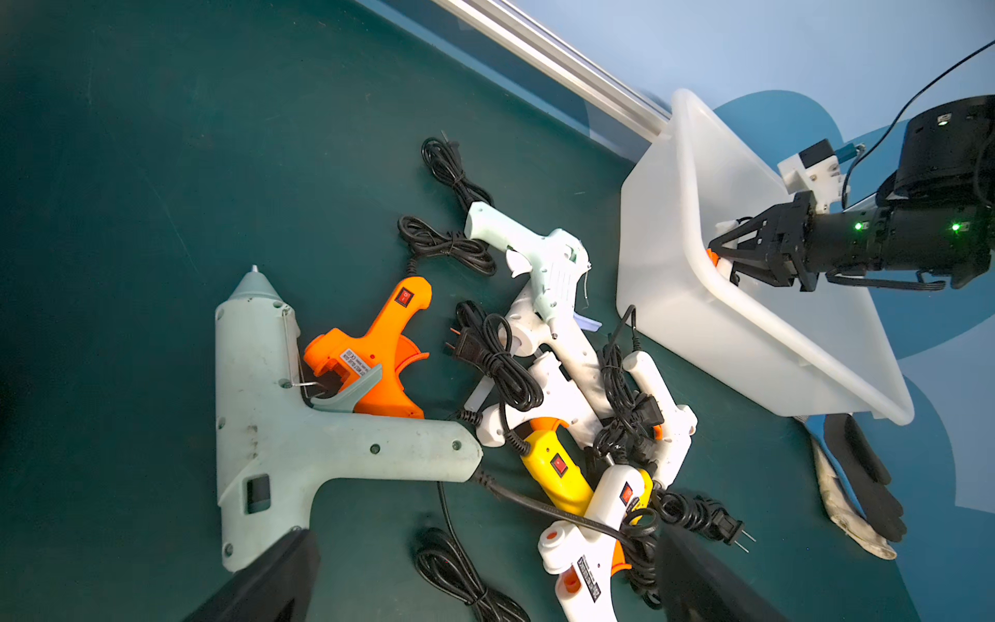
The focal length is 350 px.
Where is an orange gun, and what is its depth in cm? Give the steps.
Pixel: (337, 353)
Edges: (314, 339), (417, 347)
Apparent size = √((417 - 314)² + (347 - 339)²) = 103 px
Actual size ≈ 6.8 cm
Distance = focal length × actual size / apparent size = 350 × 6.8 / 103 = 23.1 cm
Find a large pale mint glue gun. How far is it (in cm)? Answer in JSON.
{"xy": [288, 446], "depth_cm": 18.2}
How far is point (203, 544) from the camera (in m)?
0.184
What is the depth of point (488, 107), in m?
0.424
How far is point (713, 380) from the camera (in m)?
0.438
